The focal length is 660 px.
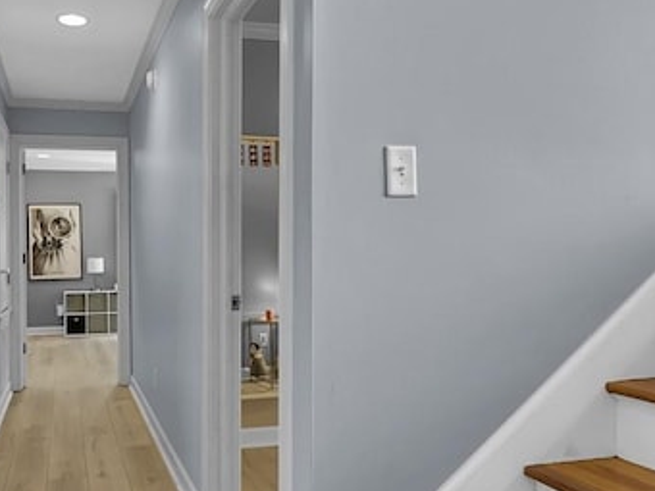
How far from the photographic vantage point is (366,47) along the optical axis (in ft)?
5.17

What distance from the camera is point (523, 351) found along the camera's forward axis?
176 centimetres

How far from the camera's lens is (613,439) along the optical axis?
1780 millimetres

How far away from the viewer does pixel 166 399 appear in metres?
3.61

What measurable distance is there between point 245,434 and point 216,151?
81.3 inches

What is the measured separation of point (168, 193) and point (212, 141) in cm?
106

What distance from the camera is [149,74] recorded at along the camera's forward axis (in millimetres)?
4037

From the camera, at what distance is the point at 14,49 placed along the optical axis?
3.86 metres

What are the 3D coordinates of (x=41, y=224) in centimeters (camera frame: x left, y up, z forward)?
(382, 29, 839)

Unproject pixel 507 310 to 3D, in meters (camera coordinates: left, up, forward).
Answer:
(-0.44, -0.16, 1.74)

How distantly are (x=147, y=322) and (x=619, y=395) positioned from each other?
10.8 feet

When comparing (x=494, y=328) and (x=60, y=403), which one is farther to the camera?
(x=60, y=403)

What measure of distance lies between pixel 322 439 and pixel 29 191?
8004mm

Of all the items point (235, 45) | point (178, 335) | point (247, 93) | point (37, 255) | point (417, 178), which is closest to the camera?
point (417, 178)

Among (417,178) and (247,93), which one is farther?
(247,93)

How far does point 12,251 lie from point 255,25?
10.3ft

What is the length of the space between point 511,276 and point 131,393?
4065mm

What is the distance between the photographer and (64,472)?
10.6 ft

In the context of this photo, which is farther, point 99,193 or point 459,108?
point 99,193

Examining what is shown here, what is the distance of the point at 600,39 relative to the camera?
73.1 inches

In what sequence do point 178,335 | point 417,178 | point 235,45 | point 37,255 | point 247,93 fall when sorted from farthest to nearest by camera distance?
point 37,255 → point 247,93 → point 178,335 → point 235,45 → point 417,178

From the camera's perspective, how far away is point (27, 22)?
344cm

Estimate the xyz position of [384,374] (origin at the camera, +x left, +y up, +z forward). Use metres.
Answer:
(-0.13, -0.30, 1.61)
